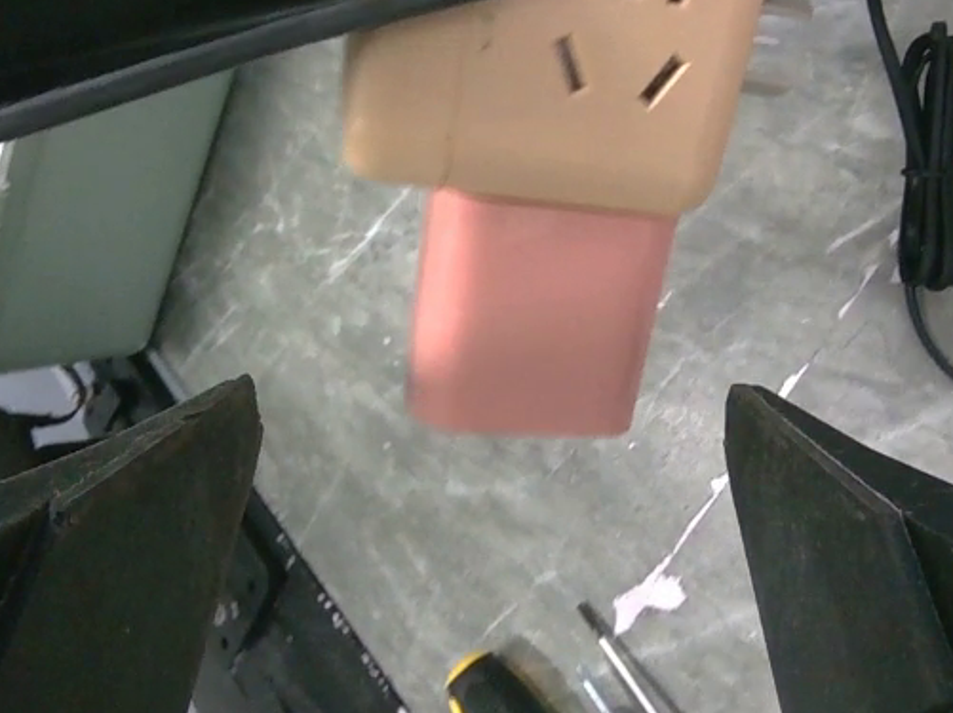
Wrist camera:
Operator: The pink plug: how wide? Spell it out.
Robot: Four centimetres.
